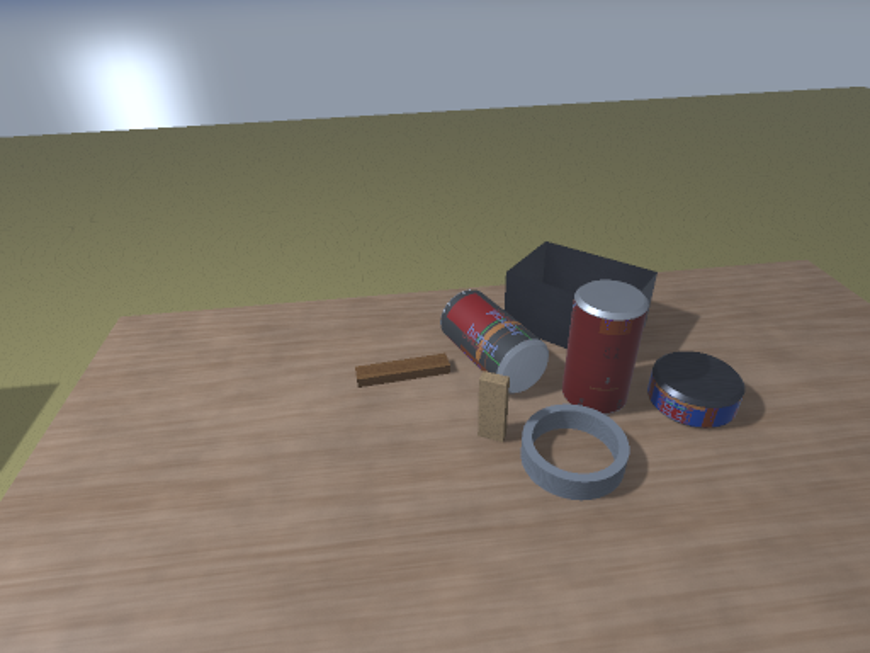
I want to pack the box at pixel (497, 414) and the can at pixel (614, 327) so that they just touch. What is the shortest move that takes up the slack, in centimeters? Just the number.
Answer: 7.7
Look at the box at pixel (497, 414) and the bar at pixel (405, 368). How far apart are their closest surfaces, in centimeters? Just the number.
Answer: 8.9
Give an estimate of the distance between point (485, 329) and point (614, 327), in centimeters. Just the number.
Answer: 13.8
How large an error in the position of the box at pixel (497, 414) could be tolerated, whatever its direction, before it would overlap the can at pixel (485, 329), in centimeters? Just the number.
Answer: 3.9
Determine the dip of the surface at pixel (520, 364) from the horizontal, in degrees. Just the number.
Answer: 90
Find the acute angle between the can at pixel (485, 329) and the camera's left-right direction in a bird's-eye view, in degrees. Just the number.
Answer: 61
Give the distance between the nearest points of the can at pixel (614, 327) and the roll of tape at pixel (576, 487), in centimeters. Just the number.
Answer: 1.4
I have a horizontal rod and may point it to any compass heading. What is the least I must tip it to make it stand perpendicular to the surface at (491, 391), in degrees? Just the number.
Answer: 1
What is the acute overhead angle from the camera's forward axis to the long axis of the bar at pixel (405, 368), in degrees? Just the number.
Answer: 79
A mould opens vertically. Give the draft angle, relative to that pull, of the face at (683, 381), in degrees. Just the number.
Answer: 90
